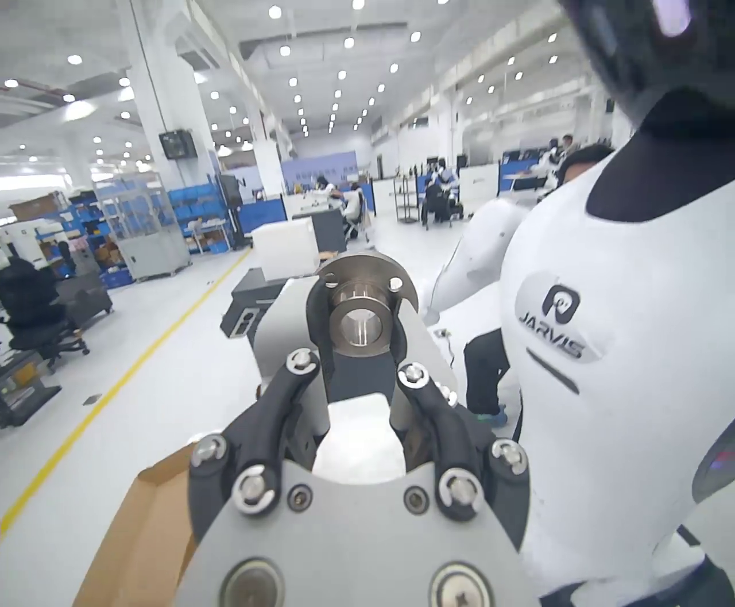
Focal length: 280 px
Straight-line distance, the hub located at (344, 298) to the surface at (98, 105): 8.72 m.
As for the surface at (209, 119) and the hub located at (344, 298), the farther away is the surface at (209, 119).
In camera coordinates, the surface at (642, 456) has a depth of 0.20 m.
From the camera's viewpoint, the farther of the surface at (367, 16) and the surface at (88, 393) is the surface at (367, 16).
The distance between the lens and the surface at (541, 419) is 0.32 m.
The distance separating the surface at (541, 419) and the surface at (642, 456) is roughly 0.11 m.
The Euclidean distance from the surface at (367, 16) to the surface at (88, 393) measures 7.80 m.
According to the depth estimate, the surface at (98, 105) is 5.30 m from the camera.
